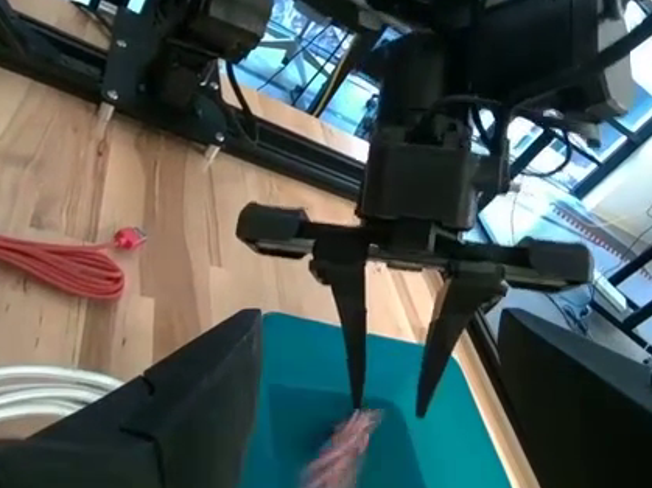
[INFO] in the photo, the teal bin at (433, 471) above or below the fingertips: Below.
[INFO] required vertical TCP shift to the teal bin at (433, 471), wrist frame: 24.6 cm down.
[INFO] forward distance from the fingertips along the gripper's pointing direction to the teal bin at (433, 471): 20.5 cm.
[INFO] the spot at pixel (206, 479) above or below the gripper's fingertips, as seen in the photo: Below.
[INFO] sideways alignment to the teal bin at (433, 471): 6.0 cm right.
